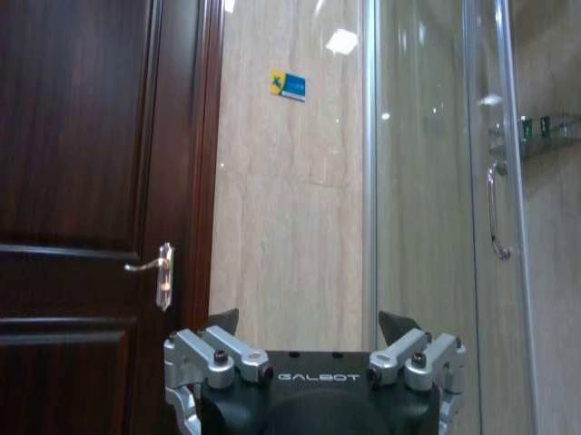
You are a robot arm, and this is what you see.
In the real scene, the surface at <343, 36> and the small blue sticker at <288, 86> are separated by 28.4 cm, point to point.
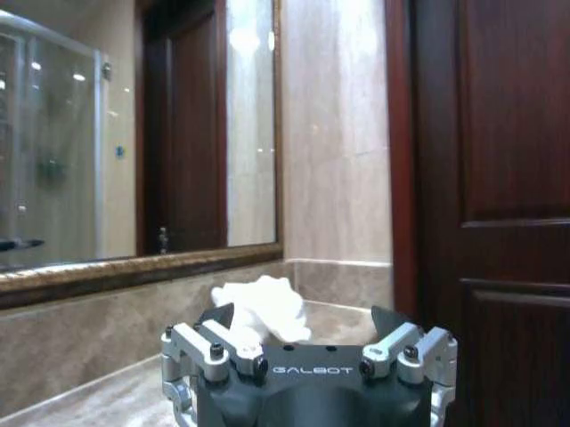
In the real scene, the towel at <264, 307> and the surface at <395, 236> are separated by 47.6 cm, point to point.
